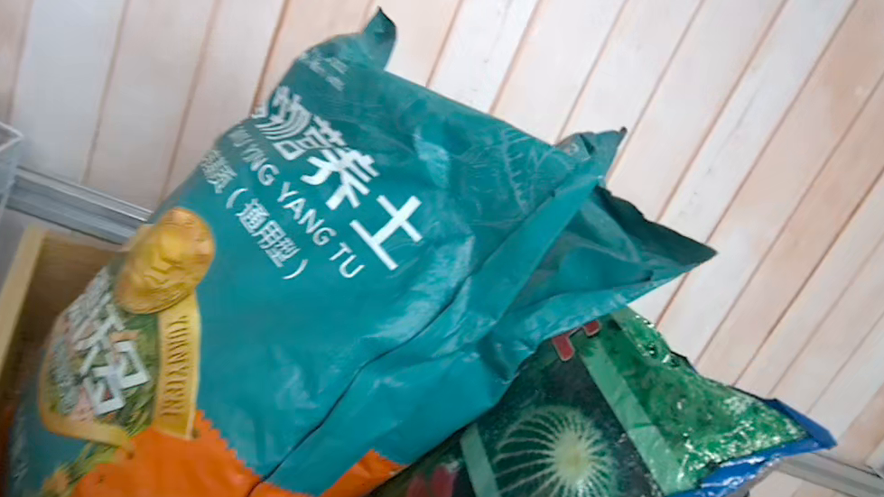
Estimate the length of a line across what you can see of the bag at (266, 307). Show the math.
True span ~ 17.8 cm
Opposite edges: (181, 185), (386, 478)
Span in pixels = sqrt((386 - 181)**2 + (478 - 185)**2) = 358 px
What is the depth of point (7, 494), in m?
0.284
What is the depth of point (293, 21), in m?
0.522
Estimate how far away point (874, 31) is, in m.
0.585
